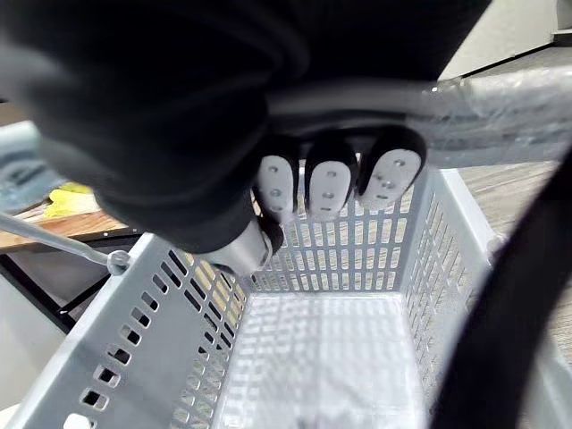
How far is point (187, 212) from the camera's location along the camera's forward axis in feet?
0.214

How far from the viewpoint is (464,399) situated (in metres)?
0.122

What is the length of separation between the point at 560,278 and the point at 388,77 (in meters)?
0.097

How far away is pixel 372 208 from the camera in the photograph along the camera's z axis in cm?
9.7

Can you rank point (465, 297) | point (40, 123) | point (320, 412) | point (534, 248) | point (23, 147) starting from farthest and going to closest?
point (320, 412) → point (465, 297) → point (534, 248) → point (23, 147) → point (40, 123)

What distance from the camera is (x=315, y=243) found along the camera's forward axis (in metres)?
0.330

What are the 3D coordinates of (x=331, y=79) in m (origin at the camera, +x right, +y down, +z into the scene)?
(0.013, -0.037, 0.067)

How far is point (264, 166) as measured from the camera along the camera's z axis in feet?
0.253

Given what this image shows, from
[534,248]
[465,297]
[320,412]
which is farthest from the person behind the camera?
[320,412]

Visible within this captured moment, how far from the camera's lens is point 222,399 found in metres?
0.305

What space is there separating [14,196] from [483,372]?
0.182 metres

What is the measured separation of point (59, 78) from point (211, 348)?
12.11 inches

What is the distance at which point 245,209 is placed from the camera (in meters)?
0.075

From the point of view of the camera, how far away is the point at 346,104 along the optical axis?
0.069 m

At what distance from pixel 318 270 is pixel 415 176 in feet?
0.929

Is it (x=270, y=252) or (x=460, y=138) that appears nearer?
(x=460, y=138)

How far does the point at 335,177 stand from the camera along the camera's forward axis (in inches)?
3.14

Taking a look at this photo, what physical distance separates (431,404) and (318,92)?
25.0cm

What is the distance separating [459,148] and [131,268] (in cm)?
21.6

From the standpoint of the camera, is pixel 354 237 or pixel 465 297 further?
pixel 354 237

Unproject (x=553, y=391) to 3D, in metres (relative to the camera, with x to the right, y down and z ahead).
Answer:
(0.091, 0.055, 0.086)

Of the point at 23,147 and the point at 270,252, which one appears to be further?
the point at 270,252

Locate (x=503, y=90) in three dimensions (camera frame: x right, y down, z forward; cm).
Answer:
(5.2, -3.1, 6.2)
